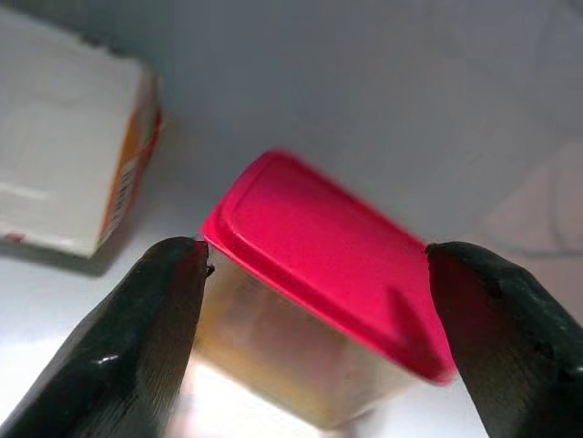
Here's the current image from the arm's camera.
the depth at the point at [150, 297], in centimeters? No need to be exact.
approx. 7 cm
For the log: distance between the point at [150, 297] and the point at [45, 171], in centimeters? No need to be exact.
approx. 7 cm
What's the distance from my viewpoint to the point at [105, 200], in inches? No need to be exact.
approx. 5 in
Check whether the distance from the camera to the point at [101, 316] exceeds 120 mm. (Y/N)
N
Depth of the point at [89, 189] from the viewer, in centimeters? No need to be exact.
approx. 12 cm
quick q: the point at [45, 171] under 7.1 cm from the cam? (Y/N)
N
